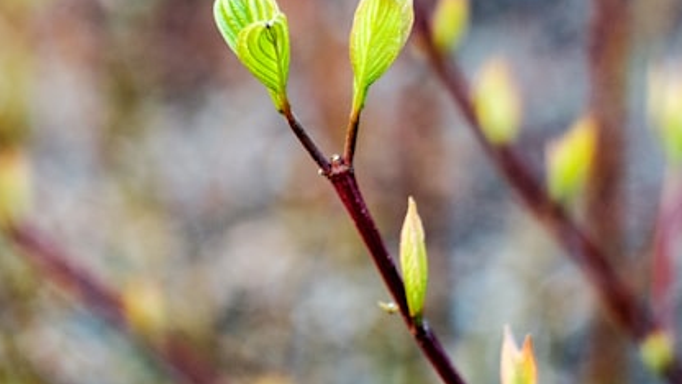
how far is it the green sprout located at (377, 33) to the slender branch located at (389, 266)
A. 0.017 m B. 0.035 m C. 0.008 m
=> B. 0.035 m
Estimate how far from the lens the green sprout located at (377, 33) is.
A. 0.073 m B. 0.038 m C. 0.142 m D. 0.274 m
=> D. 0.274 m
